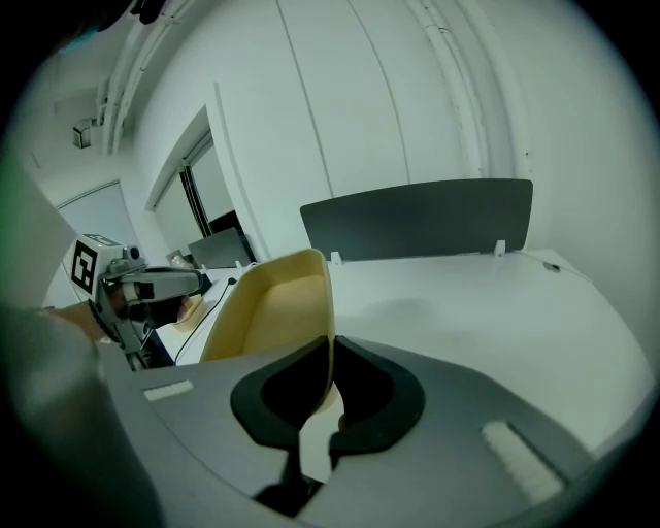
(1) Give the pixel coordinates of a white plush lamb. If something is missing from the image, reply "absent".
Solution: absent
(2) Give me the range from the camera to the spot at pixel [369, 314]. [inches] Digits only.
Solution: 14
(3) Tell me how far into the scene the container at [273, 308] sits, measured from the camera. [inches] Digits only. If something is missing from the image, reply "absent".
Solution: 7
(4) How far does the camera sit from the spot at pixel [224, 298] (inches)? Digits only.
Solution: 23
